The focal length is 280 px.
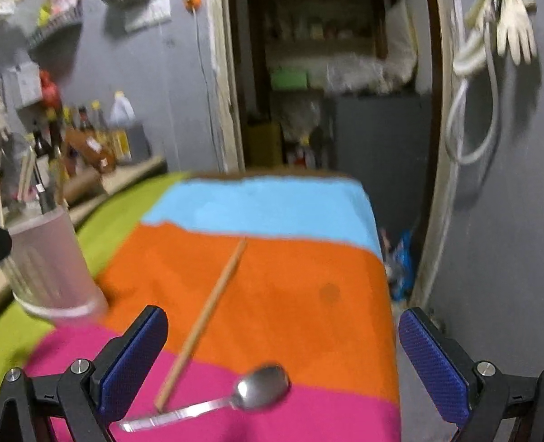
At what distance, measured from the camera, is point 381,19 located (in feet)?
4.738

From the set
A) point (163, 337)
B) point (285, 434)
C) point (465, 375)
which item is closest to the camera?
point (465, 375)

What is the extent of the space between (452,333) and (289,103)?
1.765 meters

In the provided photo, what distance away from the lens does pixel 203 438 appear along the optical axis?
14.4cm

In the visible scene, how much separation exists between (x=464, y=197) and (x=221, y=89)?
0.863 metres

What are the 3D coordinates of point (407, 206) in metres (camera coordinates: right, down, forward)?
(0.649, -0.073, 1.230)

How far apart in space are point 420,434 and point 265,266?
0.861m

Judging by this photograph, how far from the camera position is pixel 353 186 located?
476 mm

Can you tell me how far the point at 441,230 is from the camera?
0.860 m

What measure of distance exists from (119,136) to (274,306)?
77.1 centimetres

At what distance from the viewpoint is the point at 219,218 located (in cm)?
41.3

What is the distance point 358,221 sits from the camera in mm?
372

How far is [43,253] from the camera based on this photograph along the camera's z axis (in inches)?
7.79

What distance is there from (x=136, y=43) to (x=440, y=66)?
0.980 metres

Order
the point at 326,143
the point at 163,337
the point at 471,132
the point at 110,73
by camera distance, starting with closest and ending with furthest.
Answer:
the point at 163,337 < the point at 471,132 < the point at 110,73 < the point at 326,143

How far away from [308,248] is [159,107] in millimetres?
735

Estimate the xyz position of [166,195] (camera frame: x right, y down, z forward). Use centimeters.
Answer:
(-19.8, -4.8, 49.6)

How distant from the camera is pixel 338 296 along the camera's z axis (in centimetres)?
26.1

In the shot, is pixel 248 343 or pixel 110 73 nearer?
pixel 248 343

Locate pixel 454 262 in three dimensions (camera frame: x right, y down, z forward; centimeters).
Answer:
(69.8, 15.8, 89.2)

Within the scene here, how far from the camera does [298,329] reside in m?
0.232

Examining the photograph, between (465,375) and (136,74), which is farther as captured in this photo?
(136,74)

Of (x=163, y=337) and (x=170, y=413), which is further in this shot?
(x=170, y=413)
